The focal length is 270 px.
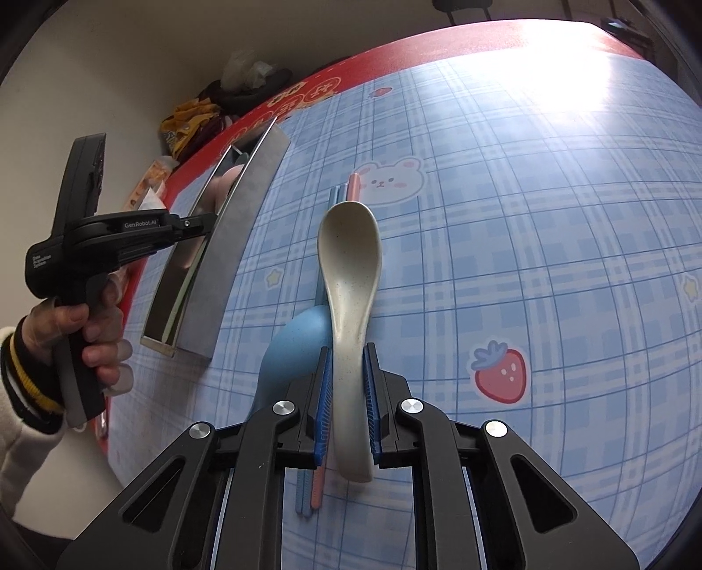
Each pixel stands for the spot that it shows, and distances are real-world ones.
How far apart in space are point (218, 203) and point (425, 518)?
33.2cm

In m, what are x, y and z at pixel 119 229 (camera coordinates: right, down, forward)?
(-0.150, -0.041, 0.130)

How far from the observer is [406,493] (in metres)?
0.10

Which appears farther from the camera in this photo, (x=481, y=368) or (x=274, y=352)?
(x=274, y=352)

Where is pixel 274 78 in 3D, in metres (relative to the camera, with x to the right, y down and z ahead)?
(-0.290, -0.865, 0.823)

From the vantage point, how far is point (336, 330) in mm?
123

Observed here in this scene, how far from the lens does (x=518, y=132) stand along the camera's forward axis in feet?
0.47

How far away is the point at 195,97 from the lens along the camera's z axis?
0.93 metres

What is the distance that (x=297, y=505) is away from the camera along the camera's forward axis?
0.12 m

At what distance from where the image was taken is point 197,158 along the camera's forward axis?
576mm

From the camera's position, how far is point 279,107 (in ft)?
1.36

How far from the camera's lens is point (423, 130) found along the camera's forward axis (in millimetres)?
191

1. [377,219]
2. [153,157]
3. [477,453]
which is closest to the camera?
[477,453]

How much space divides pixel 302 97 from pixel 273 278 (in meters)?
0.37

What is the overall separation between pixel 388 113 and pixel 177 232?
224 millimetres

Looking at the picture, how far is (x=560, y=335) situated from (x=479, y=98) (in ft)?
0.70

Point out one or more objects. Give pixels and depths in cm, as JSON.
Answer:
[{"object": "cream spoon", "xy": [348, 250], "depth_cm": 13.9}, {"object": "blue spoon", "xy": [298, 346], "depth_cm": 13.9}, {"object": "tray", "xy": [237, 236], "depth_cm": 23.1}]

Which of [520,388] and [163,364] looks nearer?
[520,388]
